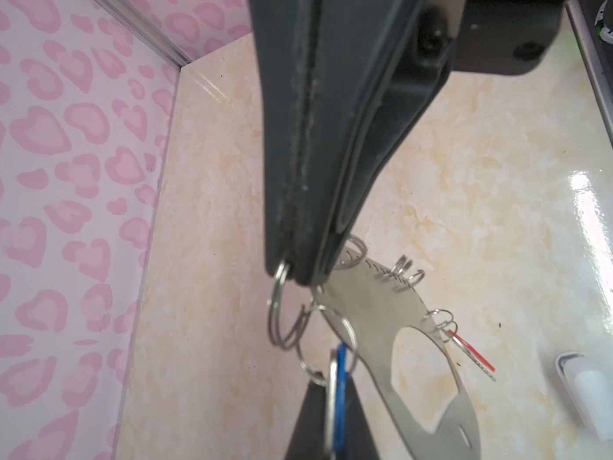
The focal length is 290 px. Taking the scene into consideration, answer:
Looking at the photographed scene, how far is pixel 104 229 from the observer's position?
56.9 centimetres

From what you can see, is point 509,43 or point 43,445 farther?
point 43,445

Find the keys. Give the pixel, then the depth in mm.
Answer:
[341, 394], 81 mm

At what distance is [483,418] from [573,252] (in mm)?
176

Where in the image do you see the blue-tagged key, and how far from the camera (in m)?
[342, 363], 0.091 m

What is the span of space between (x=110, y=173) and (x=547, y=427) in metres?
0.73

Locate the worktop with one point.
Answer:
(512, 175)

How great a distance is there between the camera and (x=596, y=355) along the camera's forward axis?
247 millimetres

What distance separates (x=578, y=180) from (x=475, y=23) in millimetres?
311

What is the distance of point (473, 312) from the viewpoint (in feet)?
0.99

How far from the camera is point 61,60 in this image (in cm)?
53.9

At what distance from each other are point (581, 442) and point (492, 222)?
0.638 feet

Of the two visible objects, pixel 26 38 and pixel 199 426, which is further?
pixel 26 38

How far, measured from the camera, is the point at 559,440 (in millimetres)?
247

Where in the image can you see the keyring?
[351, 333]

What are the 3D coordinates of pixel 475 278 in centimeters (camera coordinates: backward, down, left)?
(-30.8, 4.9, -18.5)

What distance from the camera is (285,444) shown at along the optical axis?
37.1cm

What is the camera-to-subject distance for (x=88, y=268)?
0.54 metres

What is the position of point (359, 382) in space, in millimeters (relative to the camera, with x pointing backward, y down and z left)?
(-344, 165, -63)

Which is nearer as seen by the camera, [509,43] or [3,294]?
[509,43]

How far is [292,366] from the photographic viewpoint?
0.39m
